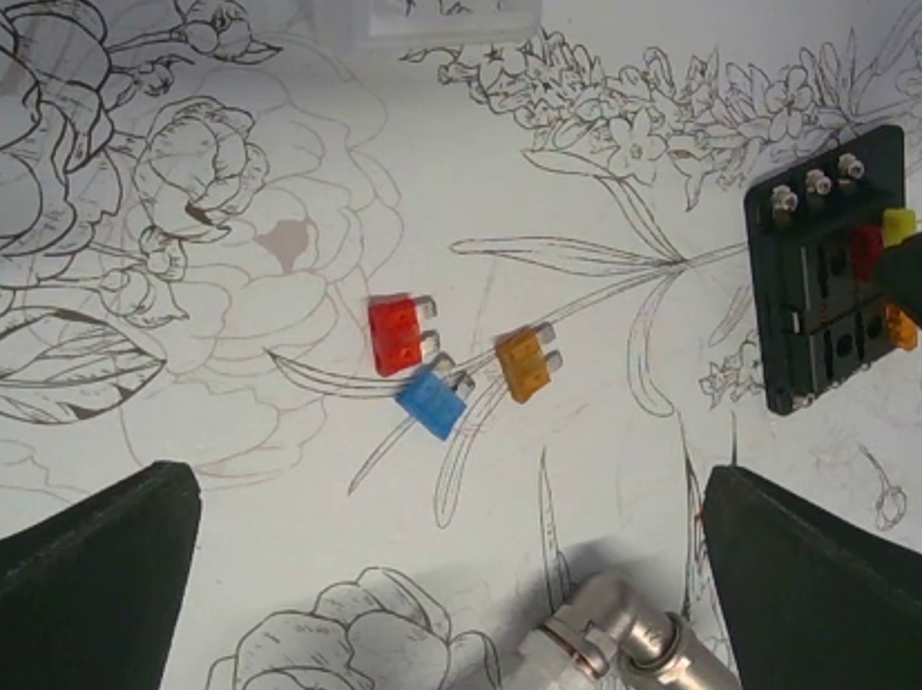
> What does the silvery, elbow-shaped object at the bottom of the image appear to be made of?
It appears to be made of metal.
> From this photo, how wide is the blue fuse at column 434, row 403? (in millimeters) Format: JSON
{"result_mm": 18}
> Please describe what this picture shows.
The picture shows red, blue and orange blade fuses lying on a white surface with a floral line pattern, with a black fuse holder at the right, a metallic fitting at the bottom and dark gripper fingers at the lower corners.
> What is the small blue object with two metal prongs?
It is a blade fuse.
